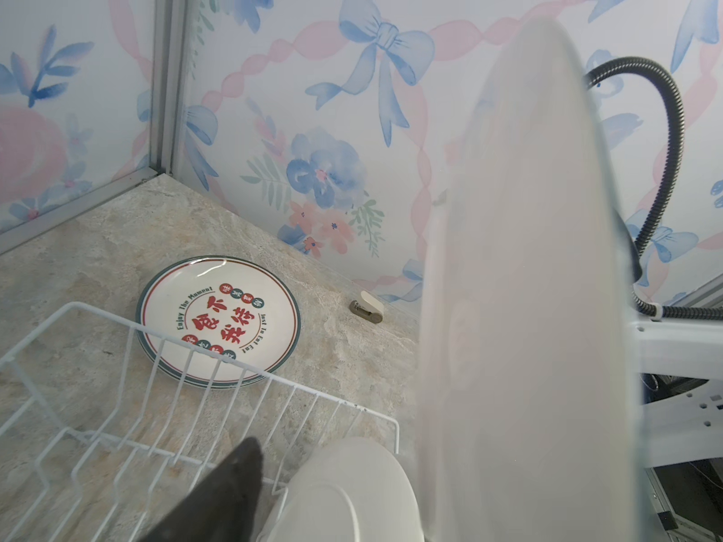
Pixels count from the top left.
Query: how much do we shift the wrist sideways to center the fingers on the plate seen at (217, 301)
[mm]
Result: left by 236
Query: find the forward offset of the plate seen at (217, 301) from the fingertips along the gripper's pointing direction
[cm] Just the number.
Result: 31.3
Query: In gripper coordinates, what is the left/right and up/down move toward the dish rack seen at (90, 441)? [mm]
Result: left by 280 and down by 172
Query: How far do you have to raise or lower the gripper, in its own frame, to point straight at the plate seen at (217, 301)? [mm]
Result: down by 134
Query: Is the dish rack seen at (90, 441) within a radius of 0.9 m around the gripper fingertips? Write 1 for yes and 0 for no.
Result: 1
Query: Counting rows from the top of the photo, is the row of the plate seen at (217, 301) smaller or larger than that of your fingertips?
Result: smaller
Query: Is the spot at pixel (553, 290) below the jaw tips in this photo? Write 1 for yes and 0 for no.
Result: 0
